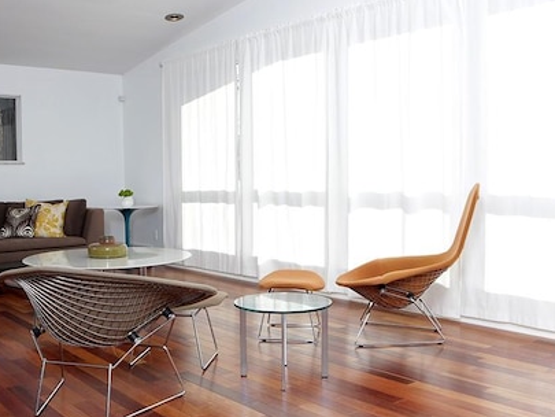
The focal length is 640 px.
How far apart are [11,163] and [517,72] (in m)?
5.93

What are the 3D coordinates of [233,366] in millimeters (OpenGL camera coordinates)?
(-248, -890, -3612)

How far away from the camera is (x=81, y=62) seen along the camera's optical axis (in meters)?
7.96

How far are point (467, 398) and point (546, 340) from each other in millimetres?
1311

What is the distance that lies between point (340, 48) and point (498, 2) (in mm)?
1429

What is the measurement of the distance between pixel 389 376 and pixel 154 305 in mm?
1372

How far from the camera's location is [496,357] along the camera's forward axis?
150 inches

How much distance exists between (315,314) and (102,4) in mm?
3650

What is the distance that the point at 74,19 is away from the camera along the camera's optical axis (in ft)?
21.2

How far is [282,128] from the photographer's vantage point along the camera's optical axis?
608 cm

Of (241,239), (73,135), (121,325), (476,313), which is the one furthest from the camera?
(73,135)

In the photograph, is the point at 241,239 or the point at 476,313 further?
the point at 241,239

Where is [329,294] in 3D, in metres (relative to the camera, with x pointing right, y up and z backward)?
(0.45, -0.75, -5.70)

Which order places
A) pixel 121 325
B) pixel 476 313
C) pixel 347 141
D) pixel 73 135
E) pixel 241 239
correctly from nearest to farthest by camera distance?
pixel 121 325 < pixel 476 313 < pixel 347 141 < pixel 241 239 < pixel 73 135

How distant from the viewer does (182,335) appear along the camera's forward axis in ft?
14.2

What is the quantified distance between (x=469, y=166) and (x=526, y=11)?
3.43 feet

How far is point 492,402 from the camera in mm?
3058

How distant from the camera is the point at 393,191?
507 centimetres

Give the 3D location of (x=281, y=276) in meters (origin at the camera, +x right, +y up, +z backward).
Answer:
(0.02, -0.46, -4.37)

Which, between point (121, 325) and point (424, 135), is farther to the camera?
point (424, 135)

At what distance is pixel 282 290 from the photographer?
449 centimetres

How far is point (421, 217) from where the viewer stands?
16.0ft

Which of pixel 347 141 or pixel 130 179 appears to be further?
pixel 130 179
